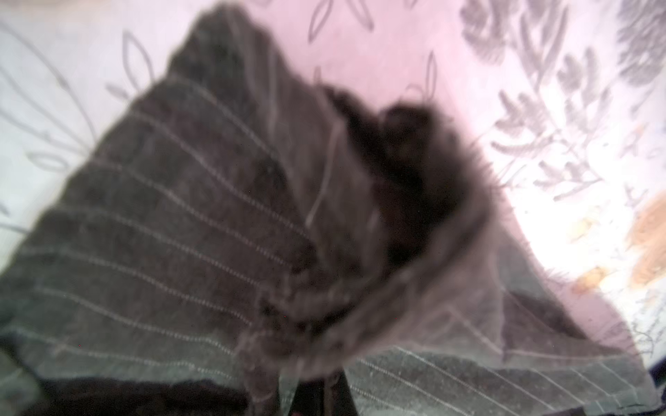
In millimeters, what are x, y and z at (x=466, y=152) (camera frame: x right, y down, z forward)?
(46, -20, 74)

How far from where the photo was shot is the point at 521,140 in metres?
0.08

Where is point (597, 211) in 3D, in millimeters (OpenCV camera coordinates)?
(121, -3, 103)

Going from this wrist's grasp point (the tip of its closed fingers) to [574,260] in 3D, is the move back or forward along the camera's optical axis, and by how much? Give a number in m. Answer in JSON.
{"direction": "forward", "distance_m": 0.021}

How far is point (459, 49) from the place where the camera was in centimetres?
6.1

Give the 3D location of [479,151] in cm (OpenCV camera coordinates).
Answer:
(5.1, -2.0, 7.5)

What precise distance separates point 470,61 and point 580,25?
1.37 inches

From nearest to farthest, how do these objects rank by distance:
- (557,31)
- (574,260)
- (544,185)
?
1. (557,31)
2. (544,185)
3. (574,260)

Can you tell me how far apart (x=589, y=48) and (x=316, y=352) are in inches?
4.71

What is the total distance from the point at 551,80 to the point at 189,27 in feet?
0.33

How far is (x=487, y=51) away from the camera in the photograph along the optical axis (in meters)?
0.06

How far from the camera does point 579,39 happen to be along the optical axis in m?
0.07

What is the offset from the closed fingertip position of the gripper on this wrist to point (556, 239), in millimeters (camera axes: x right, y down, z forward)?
(106, -42, 11)

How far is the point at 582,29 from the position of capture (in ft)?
0.22

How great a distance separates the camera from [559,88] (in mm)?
73

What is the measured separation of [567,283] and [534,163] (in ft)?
0.27

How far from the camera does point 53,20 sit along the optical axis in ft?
0.14

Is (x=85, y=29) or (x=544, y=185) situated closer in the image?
(x=85, y=29)

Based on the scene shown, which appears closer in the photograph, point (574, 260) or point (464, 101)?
point (464, 101)

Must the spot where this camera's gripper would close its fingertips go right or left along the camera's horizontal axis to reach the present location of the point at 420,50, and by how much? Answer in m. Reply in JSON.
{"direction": "right", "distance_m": 0.025}

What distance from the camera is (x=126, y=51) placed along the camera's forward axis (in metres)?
0.05

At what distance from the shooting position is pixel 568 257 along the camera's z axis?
0.11 m

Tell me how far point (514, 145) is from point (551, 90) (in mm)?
17

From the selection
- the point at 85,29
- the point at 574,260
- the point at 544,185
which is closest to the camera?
the point at 85,29

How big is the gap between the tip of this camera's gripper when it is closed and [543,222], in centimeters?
10.6

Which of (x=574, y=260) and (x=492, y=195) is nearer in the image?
(x=492, y=195)

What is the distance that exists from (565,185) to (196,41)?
0.430ft
